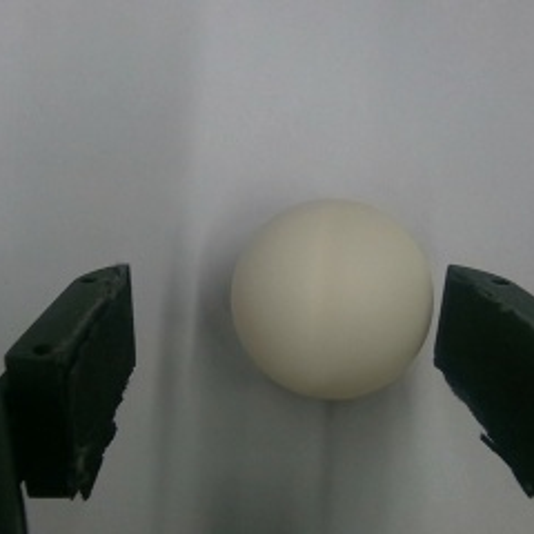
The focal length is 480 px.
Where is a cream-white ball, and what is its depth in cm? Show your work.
Pixel: (330, 301)
Edge pixels: (230, 300), (432, 300)
Size in pixels = 432 - 230 = 202 px
Physical size ~ 3.9 cm
Depth = focal length * physical size / size in pixels = 480 * 3.9 / 202 = 9.3 cm
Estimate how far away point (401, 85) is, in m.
0.126
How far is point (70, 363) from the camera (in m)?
0.065
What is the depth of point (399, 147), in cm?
12.5
